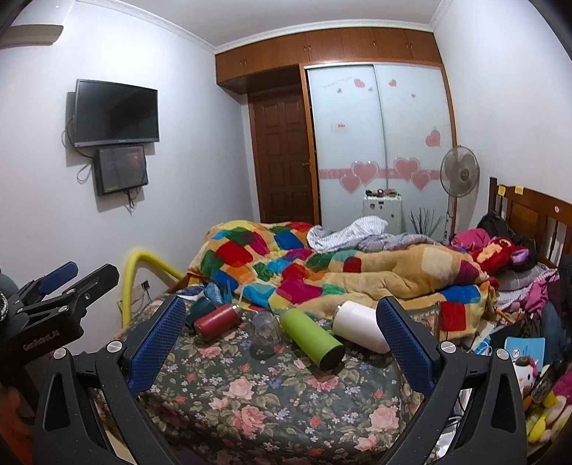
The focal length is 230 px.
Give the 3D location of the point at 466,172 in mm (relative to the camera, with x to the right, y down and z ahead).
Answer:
(1487, -496, 1382)

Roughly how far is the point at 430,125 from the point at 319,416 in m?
2.504

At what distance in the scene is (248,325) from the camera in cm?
56.4

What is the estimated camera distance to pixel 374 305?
0.718 m

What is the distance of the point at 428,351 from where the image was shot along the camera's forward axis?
68mm

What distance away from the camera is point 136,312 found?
51.44 inches

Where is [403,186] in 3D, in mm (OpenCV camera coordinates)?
(1200, -467, 2083)

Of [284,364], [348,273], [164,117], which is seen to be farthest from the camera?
[164,117]

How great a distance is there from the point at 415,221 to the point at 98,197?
107.78 inches

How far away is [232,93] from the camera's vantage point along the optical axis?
2.635 metres

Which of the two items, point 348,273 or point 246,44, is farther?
point 246,44

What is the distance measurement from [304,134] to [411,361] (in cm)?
306.4

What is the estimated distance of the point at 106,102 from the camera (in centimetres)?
93.3

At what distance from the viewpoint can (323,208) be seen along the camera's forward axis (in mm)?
2429

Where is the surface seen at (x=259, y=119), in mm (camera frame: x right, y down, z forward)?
(-364, -1591, 2927)

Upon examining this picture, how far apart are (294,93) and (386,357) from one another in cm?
313.2

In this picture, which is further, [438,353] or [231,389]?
[231,389]

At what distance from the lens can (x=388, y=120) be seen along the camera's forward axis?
1935mm

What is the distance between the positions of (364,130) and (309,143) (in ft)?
1.932

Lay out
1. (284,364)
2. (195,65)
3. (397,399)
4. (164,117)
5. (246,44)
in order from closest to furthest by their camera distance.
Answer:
(397,399) → (284,364) → (164,117) → (195,65) → (246,44)

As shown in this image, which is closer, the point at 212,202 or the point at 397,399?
the point at 397,399

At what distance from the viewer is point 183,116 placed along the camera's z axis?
5.898 ft

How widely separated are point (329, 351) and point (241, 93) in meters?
3.330
